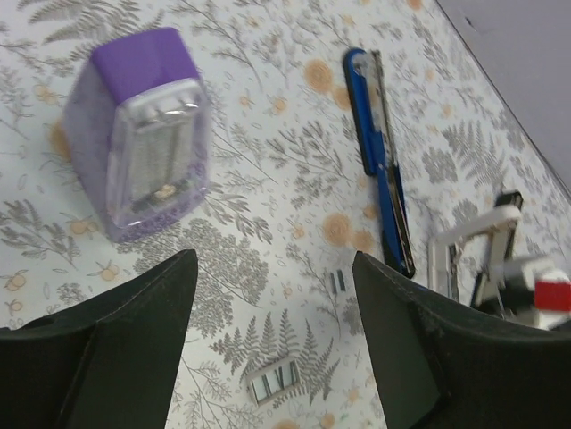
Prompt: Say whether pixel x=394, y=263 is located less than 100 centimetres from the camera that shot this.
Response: yes

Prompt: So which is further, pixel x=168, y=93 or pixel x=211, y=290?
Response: That's pixel x=211, y=290.

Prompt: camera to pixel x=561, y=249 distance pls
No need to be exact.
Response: Somewhere near 62 centimetres.

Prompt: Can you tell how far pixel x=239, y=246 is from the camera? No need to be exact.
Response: Somewhere near 36 centimetres.

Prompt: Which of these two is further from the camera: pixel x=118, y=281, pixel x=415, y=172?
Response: Pixel x=415, y=172 is deeper.

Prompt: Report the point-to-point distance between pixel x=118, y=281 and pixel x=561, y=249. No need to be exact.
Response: The distance is about 72 centimetres.

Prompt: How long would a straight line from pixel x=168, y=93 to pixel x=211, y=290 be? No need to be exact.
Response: Roughly 24 centimetres.

